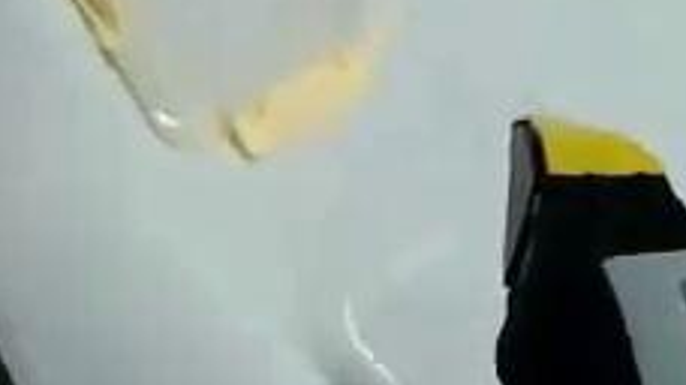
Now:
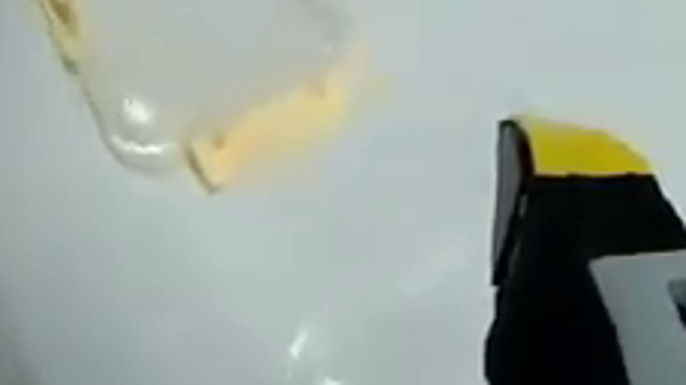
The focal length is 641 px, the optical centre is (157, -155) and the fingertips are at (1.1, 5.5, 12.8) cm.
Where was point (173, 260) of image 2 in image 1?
[219, 225]
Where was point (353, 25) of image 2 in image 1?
[370, 5]
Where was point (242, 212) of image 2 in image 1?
[279, 176]
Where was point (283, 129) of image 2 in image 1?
[312, 100]
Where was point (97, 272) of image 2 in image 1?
[148, 241]
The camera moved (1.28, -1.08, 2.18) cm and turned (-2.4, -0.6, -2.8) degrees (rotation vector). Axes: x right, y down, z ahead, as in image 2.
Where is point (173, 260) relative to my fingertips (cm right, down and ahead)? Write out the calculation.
Match in image 1: (219, 225)
Lens distortion: too large to triangulate
Estimated depth ~ 18.4 cm
Right of the camera ~ 0.5 cm
Down from the camera ~ 14.1 cm
From the fingertips = (right, down, depth) - fingertips = (0.5, 14.1, 18.4) - (1.1, 5.5, 12.8) = (-0.6, 8.6, 5.6) cm
Between the fingers? no
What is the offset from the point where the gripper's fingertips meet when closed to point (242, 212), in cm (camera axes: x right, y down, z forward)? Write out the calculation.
Match in image 1: (279, 176)
Lens distortion: too large to triangulate
Estimated depth ~ 19.5 cm
Right of the camera ~ 3.0 cm
Down from the camera ~ 12.8 cm
From the fingertips = (right, down, depth) - fingertips = (3.0, 12.8, 19.5) - (1.1, 5.5, 12.8) = (1.9, 7.3, 6.7) cm
Between the fingers? no
